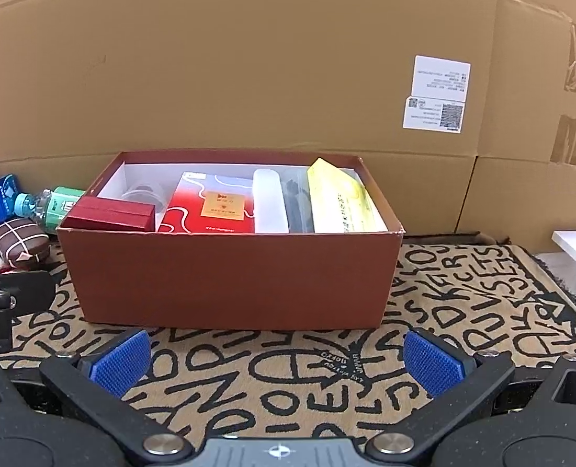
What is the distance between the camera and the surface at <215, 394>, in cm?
28.5 cm
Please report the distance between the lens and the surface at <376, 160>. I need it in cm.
47.0 cm
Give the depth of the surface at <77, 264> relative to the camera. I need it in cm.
30.3 cm
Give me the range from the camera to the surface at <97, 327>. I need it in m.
0.340 m
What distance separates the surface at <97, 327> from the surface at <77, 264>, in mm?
74 mm
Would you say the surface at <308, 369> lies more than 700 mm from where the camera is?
no
